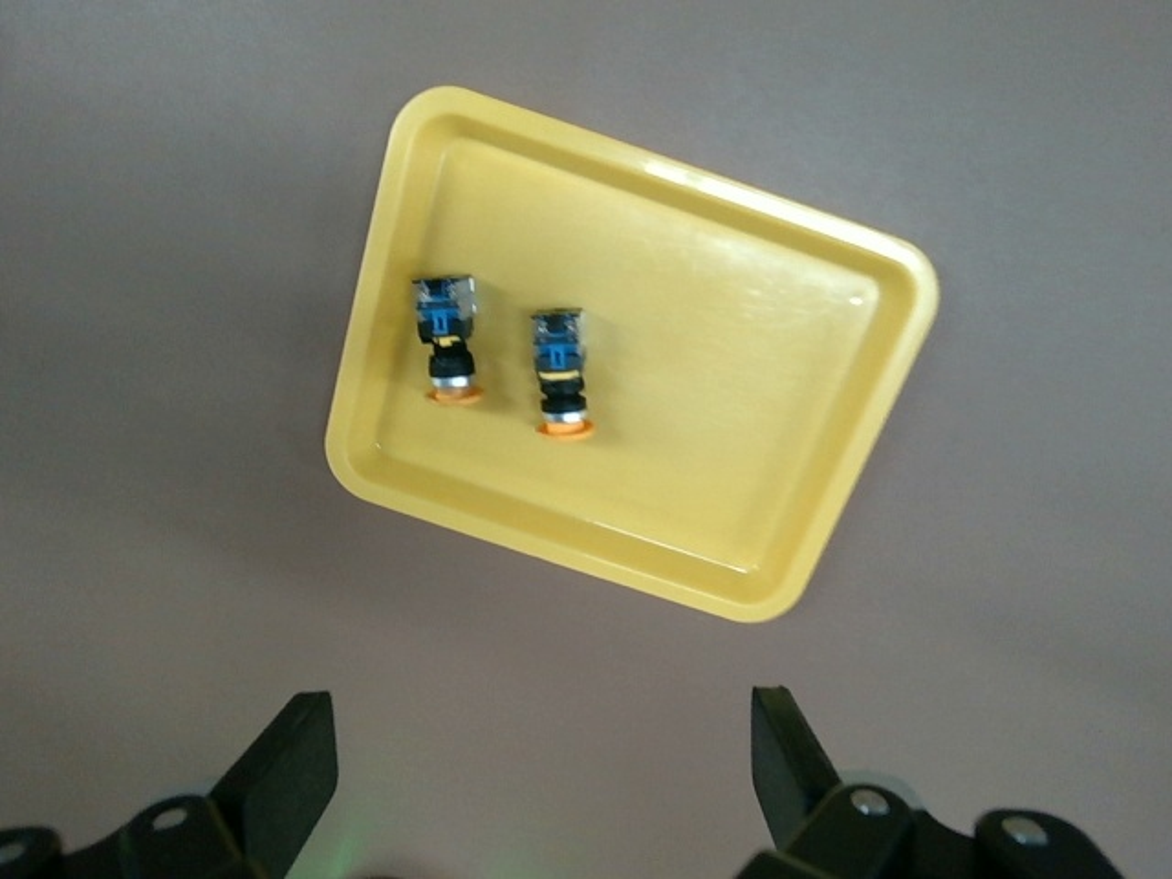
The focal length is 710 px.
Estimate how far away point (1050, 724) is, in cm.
51.4
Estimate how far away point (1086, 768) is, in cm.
52.3
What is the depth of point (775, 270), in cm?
43.5
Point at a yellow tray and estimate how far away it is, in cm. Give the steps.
Pixel: (759, 321)
Edges: (361, 276), (870, 446)
Size in the image = √((870 - 361)² + (446 - 276)²) = 537 px
Real size ≈ 33.0 cm
Distance = focal length × real size / size in the image = 710 × 33.0 / 537 = 43.6 cm
